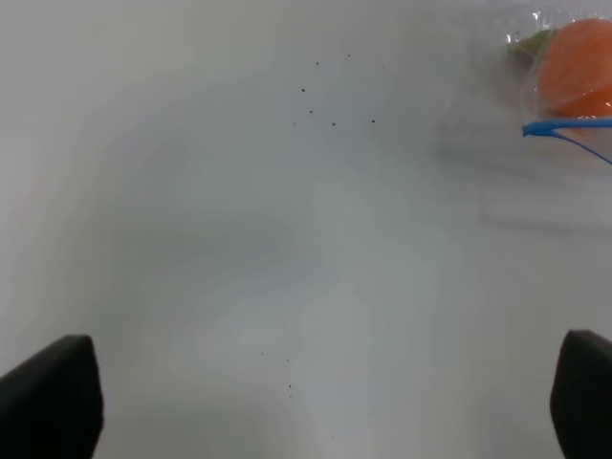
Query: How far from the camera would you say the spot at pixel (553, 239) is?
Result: Approx. 38 cm
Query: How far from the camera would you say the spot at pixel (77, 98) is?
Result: Approx. 43 cm
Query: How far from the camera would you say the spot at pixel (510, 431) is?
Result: Approx. 31 cm
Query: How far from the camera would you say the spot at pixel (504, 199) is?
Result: Approx. 39 cm
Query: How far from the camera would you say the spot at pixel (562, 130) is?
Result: Approx. 43 cm
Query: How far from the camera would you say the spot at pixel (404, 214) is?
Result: Approx. 39 cm
